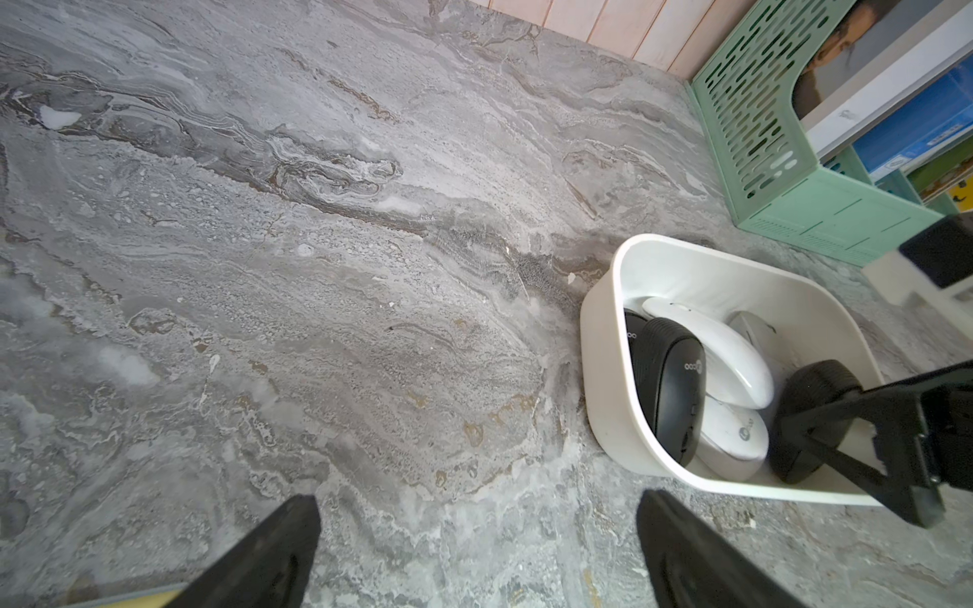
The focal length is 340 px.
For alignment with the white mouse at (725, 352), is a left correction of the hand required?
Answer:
No.
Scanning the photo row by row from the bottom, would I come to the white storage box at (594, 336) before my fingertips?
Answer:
No.
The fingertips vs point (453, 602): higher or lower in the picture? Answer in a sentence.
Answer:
In the picture, the fingertips appear higher than point (453, 602).
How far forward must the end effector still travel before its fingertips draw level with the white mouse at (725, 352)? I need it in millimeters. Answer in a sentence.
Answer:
To be level with the white mouse at (725, 352), the gripper must still advance 143 mm.
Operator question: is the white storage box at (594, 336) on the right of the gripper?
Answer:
Yes.
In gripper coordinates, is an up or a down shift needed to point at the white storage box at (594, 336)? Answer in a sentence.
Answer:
In the end effector's frame, the vertical direction toward the white storage box at (594, 336) is down.
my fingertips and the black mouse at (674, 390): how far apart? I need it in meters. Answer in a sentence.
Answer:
From the fingertips, the distance to the black mouse at (674, 390) comes to 0.167 m.
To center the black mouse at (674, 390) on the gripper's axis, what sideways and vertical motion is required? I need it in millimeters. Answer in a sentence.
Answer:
The in-plane displacement from the gripper axis to the black mouse at (674, 390) amounts to 121 mm right and 48 mm down.
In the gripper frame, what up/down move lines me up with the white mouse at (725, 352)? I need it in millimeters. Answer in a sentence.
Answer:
For the arm to point straight at the white mouse at (725, 352), its up/down shift in the gripper's own frame is 47 mm down.
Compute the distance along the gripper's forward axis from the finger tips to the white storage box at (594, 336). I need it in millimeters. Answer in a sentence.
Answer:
The approach depth from the fingertips to the white storage box at (594, 336) is about 144 mm.
